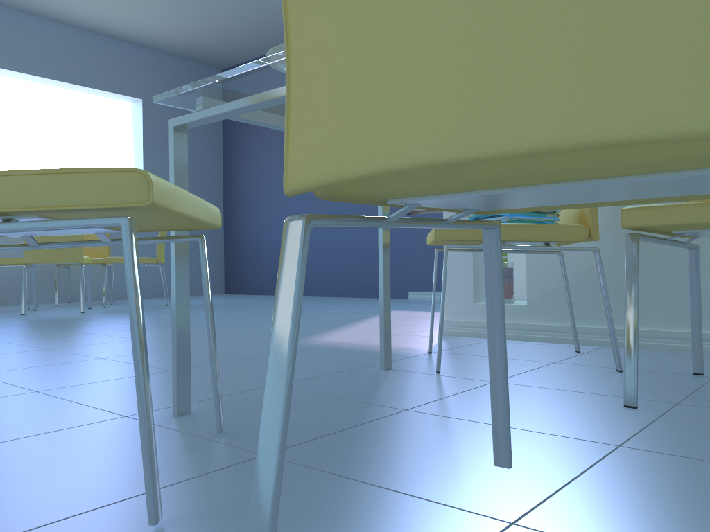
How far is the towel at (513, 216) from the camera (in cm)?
172.5
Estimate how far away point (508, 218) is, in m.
1.711
